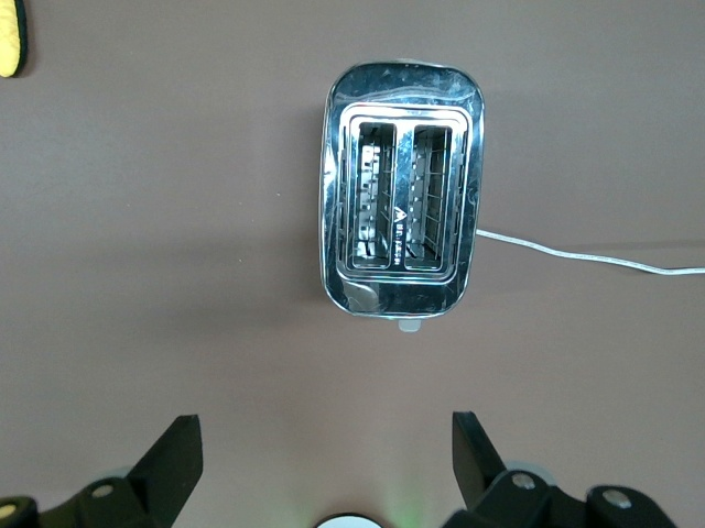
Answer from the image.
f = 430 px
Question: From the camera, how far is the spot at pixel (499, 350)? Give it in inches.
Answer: 25.0 inches.

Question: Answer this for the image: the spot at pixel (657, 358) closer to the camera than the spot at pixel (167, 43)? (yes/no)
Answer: No.

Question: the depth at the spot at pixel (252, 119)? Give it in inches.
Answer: 22.2 inches.

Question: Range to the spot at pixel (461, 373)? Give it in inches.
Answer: 25.3 inches.

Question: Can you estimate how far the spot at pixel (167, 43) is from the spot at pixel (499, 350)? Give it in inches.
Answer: 24.5 inches.

